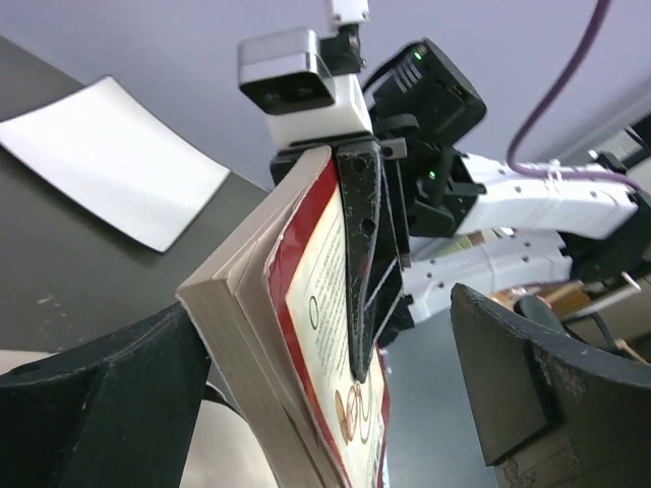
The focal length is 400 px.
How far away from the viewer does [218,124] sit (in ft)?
2.196

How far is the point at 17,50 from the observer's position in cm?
50.9

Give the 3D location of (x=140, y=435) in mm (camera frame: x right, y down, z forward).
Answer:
(-44, 44, 90)

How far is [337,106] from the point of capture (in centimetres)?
20.3

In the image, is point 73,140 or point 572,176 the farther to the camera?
point 73,140

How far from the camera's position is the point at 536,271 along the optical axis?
453 millimetres

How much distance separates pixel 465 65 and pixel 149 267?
0.542 metres

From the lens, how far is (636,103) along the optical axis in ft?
2.224

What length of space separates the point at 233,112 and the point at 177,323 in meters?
0.607

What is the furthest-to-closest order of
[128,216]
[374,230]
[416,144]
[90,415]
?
[128,216], [416,144], [374,230], [90,415]

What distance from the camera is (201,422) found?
13.33 inches

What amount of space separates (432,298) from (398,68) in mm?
288

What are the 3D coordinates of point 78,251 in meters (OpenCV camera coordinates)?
(-0.265, 0.007, 0.414)

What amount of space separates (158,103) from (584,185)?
23.85 inches

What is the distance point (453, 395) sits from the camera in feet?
2.407

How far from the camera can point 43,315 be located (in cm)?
35.9

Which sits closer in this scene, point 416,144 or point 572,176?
point 416,144

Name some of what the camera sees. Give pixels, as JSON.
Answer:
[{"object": "book", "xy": [304, 336]}]
